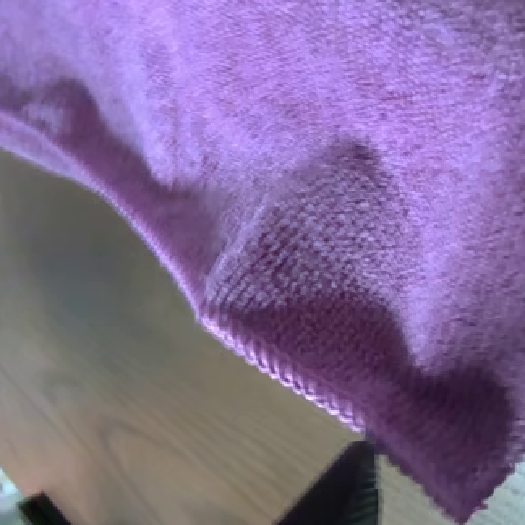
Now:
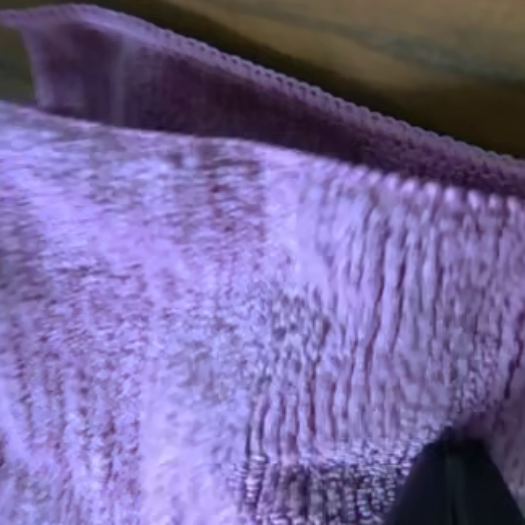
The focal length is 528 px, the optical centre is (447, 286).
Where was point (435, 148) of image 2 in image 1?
out of view
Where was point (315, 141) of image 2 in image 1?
out of view
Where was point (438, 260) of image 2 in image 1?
out of view
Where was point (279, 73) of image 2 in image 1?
out of view
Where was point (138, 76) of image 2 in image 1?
out of view
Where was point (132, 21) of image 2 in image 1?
out of view
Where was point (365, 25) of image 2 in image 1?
out of view
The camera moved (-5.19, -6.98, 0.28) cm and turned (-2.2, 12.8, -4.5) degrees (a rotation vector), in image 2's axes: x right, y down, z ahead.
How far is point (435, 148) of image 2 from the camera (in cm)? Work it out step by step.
Match in image 1: out of view, so can't triangulate
Depth ≈ 9.5 cm
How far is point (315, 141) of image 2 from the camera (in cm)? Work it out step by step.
Match in image 1: out of view, so can't triangulate
Depth ≈ 10.5 cm
